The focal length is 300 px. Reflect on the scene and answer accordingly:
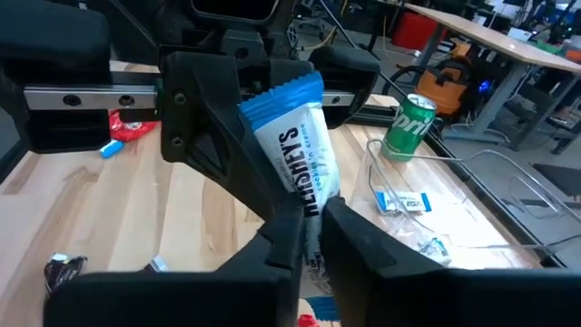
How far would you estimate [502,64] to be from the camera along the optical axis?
8.101 feet

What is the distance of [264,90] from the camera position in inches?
6.05

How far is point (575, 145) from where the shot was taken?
3.066 metres

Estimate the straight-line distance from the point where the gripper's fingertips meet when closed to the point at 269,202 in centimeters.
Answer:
1.9

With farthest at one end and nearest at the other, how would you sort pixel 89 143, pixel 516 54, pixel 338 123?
1. pixel 516 54
2. pixel 338 123
3. pixel 89 143

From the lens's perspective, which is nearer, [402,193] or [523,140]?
[402,193]

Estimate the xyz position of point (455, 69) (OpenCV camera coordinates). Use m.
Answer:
(1.565, -0.872, 2.757)

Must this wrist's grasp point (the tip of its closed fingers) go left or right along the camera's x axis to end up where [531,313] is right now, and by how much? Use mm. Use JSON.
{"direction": "right", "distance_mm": 20}

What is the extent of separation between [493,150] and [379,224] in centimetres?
270.1

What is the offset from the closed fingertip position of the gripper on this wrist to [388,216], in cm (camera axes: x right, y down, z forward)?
(14.0, 6.4, 33.4)

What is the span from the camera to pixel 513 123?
8.751 feet

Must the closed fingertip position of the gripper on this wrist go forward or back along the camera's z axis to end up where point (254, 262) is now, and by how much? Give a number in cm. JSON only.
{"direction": "back", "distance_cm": 4.8}

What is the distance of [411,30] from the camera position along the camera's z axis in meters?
4.287

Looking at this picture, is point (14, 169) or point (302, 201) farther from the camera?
point (14, 169)

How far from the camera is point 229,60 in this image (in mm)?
125

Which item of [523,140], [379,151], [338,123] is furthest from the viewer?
[523,140]

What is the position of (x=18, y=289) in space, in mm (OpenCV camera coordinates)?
(-242, 114, 261)

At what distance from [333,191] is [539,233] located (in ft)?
1.776

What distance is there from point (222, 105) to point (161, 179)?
1.065ft

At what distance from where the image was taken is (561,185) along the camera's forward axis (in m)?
2.309

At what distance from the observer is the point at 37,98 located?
114 millimetres

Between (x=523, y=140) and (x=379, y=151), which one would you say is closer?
(x=379, y=151)

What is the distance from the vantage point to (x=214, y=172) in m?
0.138

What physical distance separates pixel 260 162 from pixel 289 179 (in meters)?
0.014

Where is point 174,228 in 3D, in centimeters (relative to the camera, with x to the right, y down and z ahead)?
(-13.6, 7.9, 34.8)

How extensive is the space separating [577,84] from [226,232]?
3079mm

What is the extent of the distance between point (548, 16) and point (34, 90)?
4299 mm
